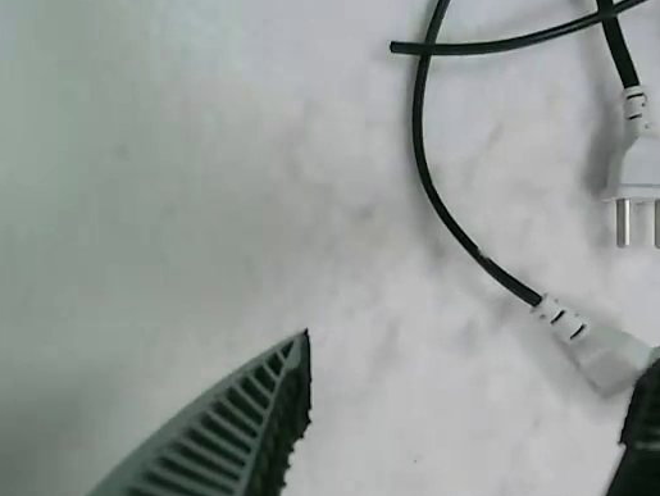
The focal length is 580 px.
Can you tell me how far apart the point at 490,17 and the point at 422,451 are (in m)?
0.14

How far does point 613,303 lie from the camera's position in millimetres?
180

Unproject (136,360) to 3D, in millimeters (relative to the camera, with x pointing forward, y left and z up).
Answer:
(175, 58, -34)

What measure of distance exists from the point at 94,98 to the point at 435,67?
108mm

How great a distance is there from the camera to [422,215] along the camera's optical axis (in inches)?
7.09

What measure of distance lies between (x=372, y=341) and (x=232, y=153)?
0.238 ft

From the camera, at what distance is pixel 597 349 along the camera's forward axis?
0.17 metres

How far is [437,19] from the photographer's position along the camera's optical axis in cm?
18.2

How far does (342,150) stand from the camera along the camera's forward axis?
181mm

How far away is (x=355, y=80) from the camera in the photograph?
18.3 centimetres

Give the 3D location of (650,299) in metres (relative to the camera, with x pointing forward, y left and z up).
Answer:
(0.181, -0.099, -0.016)

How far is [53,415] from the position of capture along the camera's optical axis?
0.17m

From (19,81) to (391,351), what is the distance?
0.14 metres

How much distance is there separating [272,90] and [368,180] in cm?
4.2

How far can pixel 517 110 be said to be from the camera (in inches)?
7.21

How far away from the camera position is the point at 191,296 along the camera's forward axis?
0.18 meters

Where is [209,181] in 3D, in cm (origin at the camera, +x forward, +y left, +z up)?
(18.0, 3.7, 2.1)
